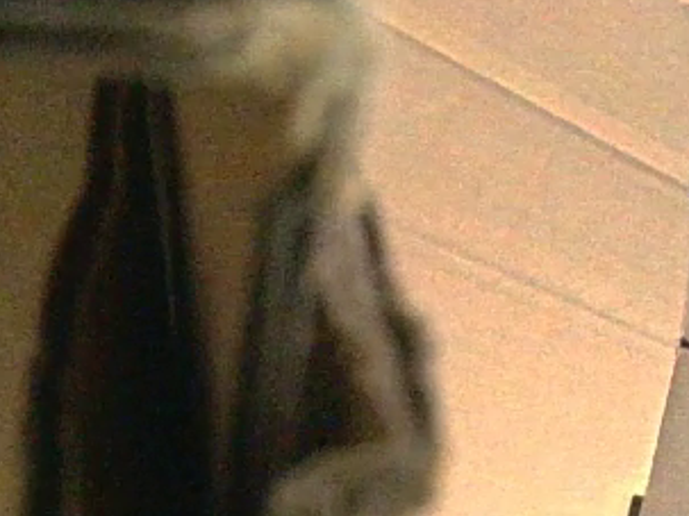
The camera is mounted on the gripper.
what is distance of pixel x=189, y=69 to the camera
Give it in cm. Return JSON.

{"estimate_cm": 20.5}

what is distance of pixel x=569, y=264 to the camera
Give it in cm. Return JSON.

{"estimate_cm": 30.1}

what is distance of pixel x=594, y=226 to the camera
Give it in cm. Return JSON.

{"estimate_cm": 30.6}

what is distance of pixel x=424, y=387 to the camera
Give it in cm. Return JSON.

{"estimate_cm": 24.8}

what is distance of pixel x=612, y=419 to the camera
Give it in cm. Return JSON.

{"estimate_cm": 31.2}

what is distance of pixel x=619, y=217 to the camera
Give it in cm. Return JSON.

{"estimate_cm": 31.3}

